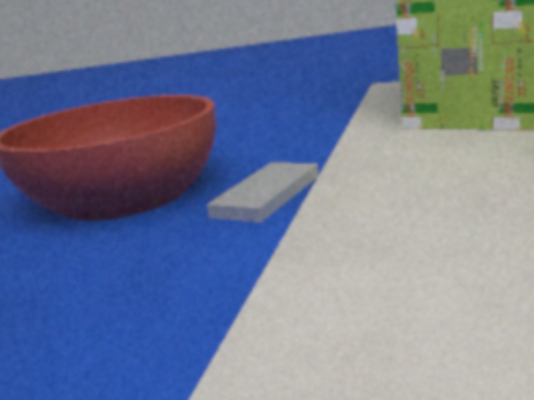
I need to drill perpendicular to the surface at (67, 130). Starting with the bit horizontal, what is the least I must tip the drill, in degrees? 11 degrees
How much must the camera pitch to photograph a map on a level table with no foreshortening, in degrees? 70 degrees
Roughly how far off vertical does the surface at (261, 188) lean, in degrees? 89 degrees
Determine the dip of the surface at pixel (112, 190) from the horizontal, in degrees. 61 degrees
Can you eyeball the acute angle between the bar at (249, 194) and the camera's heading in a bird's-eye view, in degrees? 32 degrees
